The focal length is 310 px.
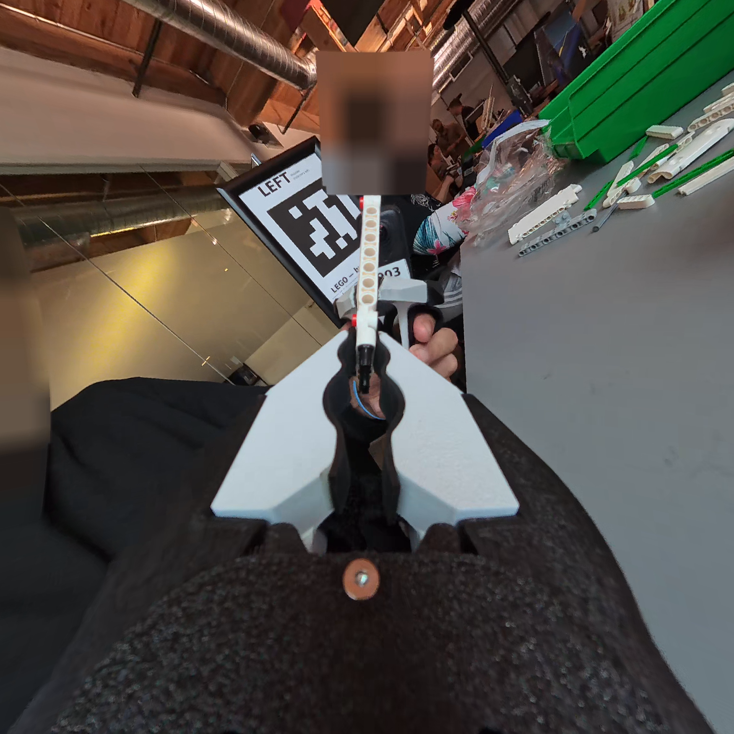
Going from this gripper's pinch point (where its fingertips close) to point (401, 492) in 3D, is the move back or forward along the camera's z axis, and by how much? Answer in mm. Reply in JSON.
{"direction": "back", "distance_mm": 83}

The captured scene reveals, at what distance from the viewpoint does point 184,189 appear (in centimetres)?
321.0

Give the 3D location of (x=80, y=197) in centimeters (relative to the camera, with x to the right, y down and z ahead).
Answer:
(-236.1, -140.2, 254.0)

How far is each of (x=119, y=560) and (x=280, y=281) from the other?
2.664 metres

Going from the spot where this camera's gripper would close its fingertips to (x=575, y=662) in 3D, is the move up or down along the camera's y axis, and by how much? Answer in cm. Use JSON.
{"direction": "down", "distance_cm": 5.5}

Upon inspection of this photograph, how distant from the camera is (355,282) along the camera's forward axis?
0.619 metres

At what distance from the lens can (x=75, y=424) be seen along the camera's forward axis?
0.349 metres

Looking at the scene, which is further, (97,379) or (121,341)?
(121,341)

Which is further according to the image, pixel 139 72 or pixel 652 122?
pixel 139 72

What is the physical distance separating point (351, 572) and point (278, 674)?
15 mm

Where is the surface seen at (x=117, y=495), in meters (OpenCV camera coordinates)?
(-0.245, 0.126, 0.301)

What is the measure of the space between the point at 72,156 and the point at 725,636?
2.866 metres

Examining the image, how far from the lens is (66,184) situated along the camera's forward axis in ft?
8.046

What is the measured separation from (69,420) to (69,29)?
353.5 centimetres

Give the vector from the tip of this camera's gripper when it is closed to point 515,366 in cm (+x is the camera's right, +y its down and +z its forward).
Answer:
(11.6, 1.5, 8.6)

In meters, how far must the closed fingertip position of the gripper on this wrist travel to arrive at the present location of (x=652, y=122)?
0.512

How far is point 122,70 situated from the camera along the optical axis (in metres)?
2.499

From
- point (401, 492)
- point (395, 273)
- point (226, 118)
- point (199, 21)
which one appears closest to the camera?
point (401, 492)

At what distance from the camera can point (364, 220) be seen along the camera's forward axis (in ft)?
0.464

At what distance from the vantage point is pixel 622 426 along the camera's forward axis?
0.145m

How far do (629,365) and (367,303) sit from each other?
0.149m

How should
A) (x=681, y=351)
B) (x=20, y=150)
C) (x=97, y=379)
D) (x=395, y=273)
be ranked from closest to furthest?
(x=681, y=351) < (x=395, y=273) < (x=97, y=379) < (x=20, y=150)

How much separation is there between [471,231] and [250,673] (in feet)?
2.101

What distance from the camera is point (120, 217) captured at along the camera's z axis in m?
2.680

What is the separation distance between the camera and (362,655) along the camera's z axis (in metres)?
0.042

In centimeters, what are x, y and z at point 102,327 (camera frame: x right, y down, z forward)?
(-138.7, -20.6, 161.6)

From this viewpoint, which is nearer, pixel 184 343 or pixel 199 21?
pixel 184 343
